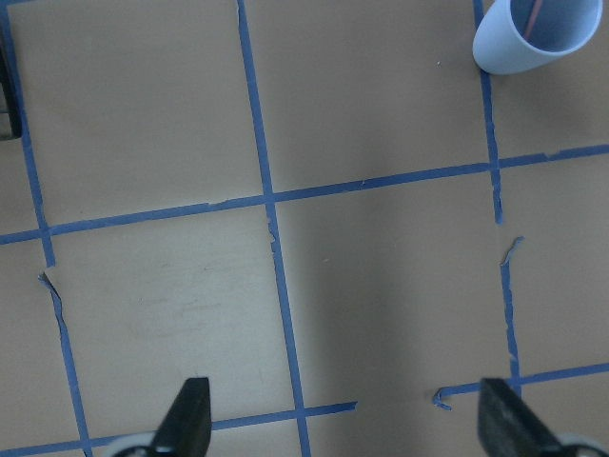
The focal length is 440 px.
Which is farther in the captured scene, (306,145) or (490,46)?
(306,145)

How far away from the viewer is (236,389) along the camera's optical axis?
48.7 cm

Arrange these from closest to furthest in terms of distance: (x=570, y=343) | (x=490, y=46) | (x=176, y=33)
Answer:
(x=490, y=46)
(x=176, y=33)
(x=570, y=343)

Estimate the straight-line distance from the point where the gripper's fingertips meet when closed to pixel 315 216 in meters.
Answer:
0.32

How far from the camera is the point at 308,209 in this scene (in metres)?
0.47

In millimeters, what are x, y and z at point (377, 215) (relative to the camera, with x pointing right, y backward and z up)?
(73, -471, 13)

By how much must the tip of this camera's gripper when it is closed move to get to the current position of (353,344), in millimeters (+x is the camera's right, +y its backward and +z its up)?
(37, -323, -69)

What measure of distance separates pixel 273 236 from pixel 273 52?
19.1cm

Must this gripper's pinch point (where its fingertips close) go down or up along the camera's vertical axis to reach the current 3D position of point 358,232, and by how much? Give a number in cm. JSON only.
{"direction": "up", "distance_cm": 5.3}

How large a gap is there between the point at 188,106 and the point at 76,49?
0.13 metres

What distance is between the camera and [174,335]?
0.48 metres

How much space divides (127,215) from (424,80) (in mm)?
344

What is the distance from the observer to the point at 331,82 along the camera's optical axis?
0.46 metres

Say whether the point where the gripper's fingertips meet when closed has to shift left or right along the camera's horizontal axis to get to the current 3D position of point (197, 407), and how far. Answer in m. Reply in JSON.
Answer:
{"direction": "left", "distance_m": 0.044}

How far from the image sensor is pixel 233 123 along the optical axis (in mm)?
461

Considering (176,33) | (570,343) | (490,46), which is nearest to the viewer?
(490,46)

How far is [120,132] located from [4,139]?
0.12 m

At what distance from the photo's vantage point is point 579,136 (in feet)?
1.53

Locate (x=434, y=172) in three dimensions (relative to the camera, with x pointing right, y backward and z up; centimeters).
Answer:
(13.3, -46.7, 5.8)

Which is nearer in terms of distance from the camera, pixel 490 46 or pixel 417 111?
pixel 490 46

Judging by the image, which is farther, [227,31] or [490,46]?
[227,31]

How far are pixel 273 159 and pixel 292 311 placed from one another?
0.543ft

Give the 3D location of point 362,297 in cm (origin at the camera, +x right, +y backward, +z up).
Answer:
(5.8, -47.9, -7.6)

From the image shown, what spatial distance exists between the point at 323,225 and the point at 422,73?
0.620ft

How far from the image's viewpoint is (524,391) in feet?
1.61

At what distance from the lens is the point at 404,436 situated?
494 mm

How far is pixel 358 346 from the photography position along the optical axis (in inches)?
19.05
